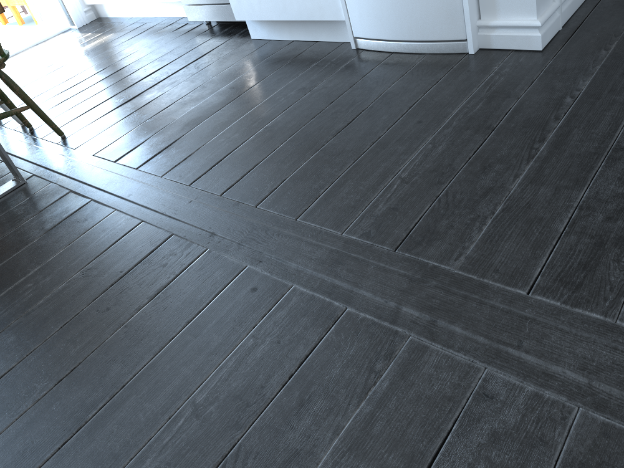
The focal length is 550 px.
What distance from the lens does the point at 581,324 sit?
1.12m

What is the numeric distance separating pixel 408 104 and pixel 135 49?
7.57 feet

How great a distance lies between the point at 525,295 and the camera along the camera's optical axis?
1.21m

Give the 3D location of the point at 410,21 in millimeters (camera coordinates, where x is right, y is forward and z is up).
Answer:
(415, 2226, 892)

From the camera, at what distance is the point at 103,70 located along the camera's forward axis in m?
3.37

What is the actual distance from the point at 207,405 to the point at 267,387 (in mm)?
135

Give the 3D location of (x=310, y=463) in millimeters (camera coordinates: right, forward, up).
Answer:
(-3, 1061, -417)

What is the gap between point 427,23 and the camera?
7.18 feet

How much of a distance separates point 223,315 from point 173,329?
0.43 ft

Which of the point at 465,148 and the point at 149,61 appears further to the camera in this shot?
the point at 149,61

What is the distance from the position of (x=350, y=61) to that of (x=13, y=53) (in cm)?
329

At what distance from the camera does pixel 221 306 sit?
144 cm

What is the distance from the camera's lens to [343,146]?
6.19ft

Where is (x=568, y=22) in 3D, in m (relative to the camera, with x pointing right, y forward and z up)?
(1.05, 2.17, 0.87)

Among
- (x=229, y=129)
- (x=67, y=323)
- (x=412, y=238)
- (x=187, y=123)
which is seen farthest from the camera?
(x=187, y=123)

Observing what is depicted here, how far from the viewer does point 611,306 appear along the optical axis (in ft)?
3.71

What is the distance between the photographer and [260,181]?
1.85m

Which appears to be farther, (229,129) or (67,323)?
(229,129)

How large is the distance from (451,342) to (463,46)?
4.77 ft

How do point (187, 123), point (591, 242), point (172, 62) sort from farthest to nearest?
point (172, 62) → point (187, 123) → point (591, 242)

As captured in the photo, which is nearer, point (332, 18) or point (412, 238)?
point (412, 238)

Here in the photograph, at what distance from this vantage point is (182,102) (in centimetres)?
259

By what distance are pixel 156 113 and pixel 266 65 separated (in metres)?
0.59
